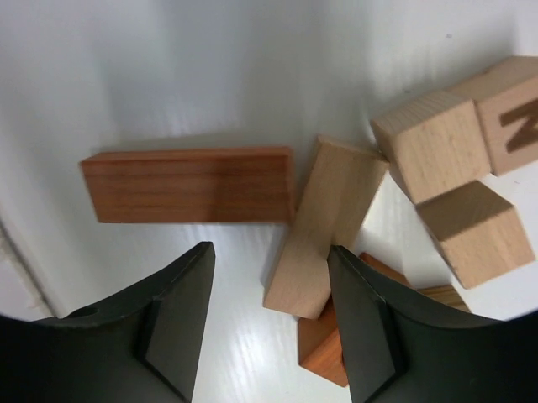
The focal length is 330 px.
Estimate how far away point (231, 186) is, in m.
0.135
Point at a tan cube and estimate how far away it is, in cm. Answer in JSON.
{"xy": [430, 138], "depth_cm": 11.2}
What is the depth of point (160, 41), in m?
0.128
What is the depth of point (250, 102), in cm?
13.7
